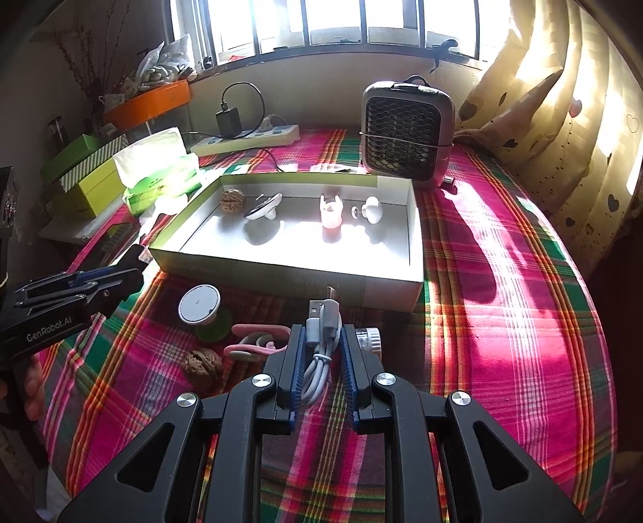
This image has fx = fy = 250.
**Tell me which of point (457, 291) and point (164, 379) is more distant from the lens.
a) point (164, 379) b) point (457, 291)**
b

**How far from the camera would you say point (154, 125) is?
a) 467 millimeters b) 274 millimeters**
a

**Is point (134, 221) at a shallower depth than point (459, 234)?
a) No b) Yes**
a

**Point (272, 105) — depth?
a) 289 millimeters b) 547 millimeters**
b

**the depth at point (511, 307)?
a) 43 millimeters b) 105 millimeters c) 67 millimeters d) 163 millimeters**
d

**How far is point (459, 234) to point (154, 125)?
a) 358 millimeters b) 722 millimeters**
b

